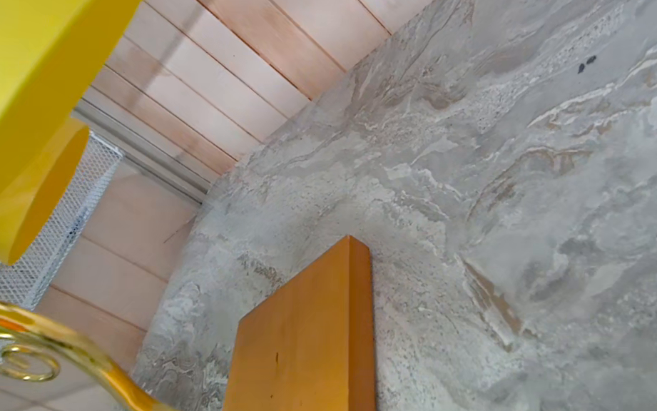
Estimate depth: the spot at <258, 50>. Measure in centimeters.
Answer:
55.3 cm.
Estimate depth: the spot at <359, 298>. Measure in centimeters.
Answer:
27.1 cm.
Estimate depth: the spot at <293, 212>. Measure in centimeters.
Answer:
44.1 cm.
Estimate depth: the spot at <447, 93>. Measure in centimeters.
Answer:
32.8 cm.
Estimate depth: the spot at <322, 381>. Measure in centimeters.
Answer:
24.8 cm.
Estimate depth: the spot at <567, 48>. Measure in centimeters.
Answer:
25.2 cm.
